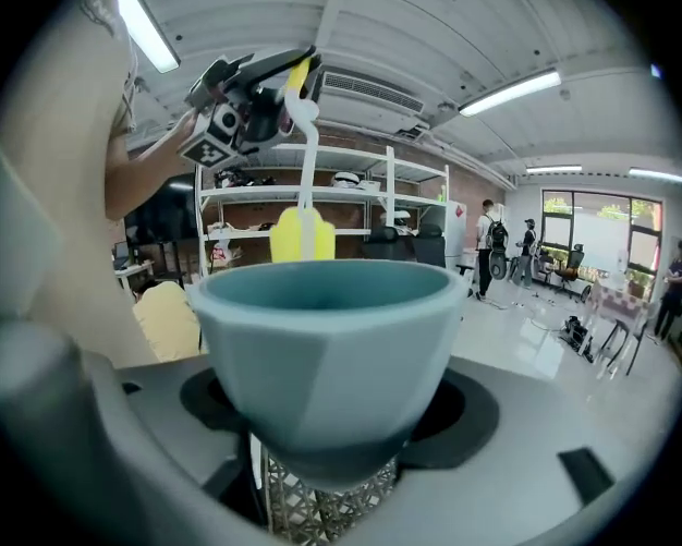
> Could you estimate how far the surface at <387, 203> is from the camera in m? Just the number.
1.74
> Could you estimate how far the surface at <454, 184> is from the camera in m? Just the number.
2.79
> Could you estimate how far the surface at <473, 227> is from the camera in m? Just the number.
3.21
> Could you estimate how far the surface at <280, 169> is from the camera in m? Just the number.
1.83
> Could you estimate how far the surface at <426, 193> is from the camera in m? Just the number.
2.60
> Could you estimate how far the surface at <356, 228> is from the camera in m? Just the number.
2.38
